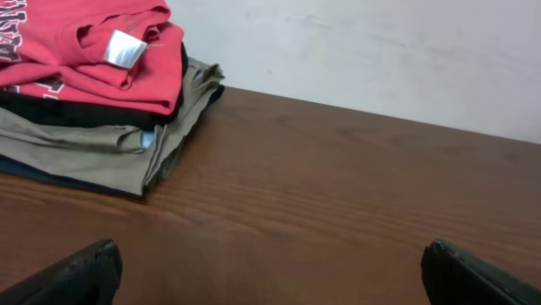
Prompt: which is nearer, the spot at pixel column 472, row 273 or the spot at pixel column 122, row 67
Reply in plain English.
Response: When the spot at pixel column 472, row 273 and the spot at pixel column 122, row 67 are compared by distance to the camera, the closer is the spot at pixel column 472, row 273.

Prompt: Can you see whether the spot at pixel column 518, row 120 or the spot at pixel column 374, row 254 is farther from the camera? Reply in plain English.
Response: Of the spot at pixel column 518, row 120 and the spot at pixel column 374, row 254, the one sitting further away is the spot at pixel column 518, row 120.

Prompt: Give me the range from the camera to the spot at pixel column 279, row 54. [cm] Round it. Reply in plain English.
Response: From the lens, the spot at pixel column 279, row 54 is about 60 cm away.

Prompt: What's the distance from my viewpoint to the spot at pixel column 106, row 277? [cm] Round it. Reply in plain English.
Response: In this image, the depth of the spot at pixel column 106, row 277 is roughly 9 cm.

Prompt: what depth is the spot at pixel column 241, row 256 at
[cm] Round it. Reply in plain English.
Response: The spot at pixel column 241, row 256 sits 30 cm from the camera.

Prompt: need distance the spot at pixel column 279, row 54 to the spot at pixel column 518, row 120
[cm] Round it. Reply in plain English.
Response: The segment joining the spot at pixel column 279, row 54 and the spot at pixel column 518, row 120 has a length of 53 cm.

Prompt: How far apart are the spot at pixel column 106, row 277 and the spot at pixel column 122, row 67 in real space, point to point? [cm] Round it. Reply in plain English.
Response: The distance separating the spot at pixel column 106, row 277 and the spot at pixel column 122, row 67 is roughly 31 cm.

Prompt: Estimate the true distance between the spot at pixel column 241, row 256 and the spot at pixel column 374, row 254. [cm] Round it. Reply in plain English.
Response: The distance from the spot at pixel column 241, row 256 to the spot at pixel column 374, row 254 is 13 cm.

